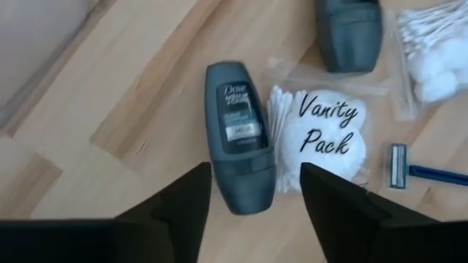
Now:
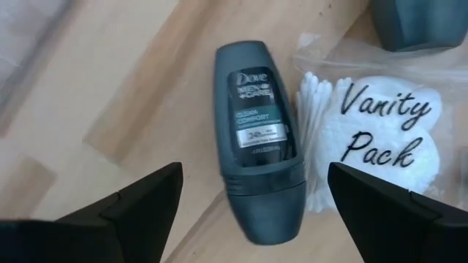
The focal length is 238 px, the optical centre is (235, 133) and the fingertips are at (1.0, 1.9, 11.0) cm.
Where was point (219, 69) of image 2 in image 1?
[210, 82]
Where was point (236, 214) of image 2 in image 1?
[222, 191]
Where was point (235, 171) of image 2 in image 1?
[223, 157]
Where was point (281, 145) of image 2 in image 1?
[257, 138]
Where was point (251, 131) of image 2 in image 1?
[236, 128]
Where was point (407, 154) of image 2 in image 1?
[344, 144]
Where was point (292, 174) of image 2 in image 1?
[266, 159]
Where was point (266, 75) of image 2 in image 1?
[246, 86]
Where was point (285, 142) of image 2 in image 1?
[260, 136]
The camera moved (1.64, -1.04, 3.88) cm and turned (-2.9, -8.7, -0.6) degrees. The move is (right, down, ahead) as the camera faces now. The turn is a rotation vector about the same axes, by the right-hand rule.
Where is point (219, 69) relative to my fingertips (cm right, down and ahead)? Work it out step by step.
Match in image 1: (210, 82)
Lens distortion: small
Corrected for the turn = (210, 82) rotated by (2.9, 8.7, 0.6) degrees = (247, 69)
Parallax in x = 247 − 219 = 28 px
Pixels from centre = 247 − 235 = 12 px
Depth = (focal length × move right − pixels from centre × move ahead) / parallax = (238 × 1.64 − 12 × 3.88) / 28 = (390.32 − 46.56) / 28 = 343.76 / 28 = 12.3 cm
Right of the camera = (x − centre x) × depth / focal length = (219 − 235) × 12.3 / 238 = -0.8 cm
Down from the camera = (y − centre y) × depth / focal length = (69 − 133) × 12.3 / 238 = -3.3 cm
Offset = (right, down, depth) − fingertips = (-0.8, -3.3, 12.3) − (1.0, 1.9, 11.0) = (-1.8, -5.2, 1.3) cm
Between the fingers? no
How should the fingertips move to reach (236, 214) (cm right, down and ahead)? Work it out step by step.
Match in image 1: (222, 191)
Lens distortion: small
Corrected for the turn = (222, 191) rotated by (2.9, 8.7, 0.6) degrees = (258, 179)
Parallax in y = 179 − 214 = -35 px
Pixels from centre = 179 − 133 = 46 px
Depth = (focal length × move down − pixels from centre × move ahead) / parallax = (238 × (-1.04) − 46 × 3.88) / (-35) = (-247.52 − 178.48) / (-35) = -426 / (-35) = 12.2 cm
Right of the camera = (x − centre x) × depth / focal length = (236 − 235) × 12.2 / 238 = 0.1 cm
Down from the camera = (y − centre y) × depth / focal length = (214 − 133) × 12.2 / 238 = 4.2 cm
Offset = (right, down, depth) − fingertips = (0.1, 4.2, 12.2) − (1.0, 1.9, 11.0) = (-0.9, 2.3, 1.2) cm
Between the fingers? no
